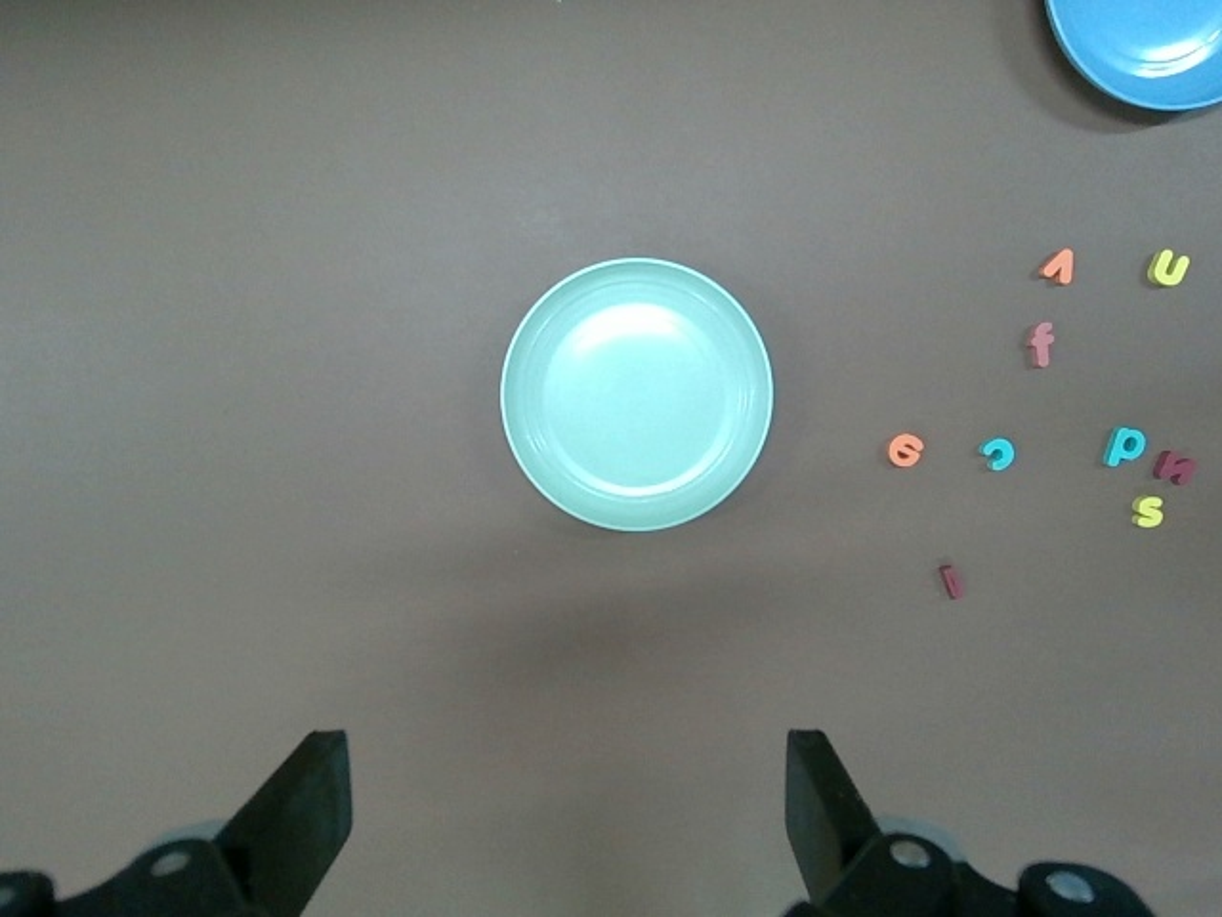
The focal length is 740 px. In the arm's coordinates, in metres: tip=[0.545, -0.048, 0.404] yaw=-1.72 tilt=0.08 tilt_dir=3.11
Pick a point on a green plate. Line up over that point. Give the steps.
Green plate: pixel (638, 373)
Spot straight below the gripper: (597, 458)
Offset right in the image: about 0.032 m
Offset up in the image: about 0.063 m
Image right, in the arm's axes = (cos(yaw), sin(yaw)) = (cos(-1.72), sin(-1.72)) = (-0.149, -0.989)
Image up, in the arm's axes = (-sin(yaw), cos(yaw)) = (0.989, -0.149)
Move = offset right * image right + offset up * image up = 0.032 * (-0.149, -0.989) + 0.063 * (0.989, -0.149) = (0.058, -0.041) m
New position = tip + move = (0.545, -0.048) + (0.058, -0.041) = (0.603, -0.089) m
Distance to move = sqrt(0.058^2 + (-0.041)^2) = 0.071 m
Lined up to begin with (within 0.02 m)? 0.071 >= 0.02, so no
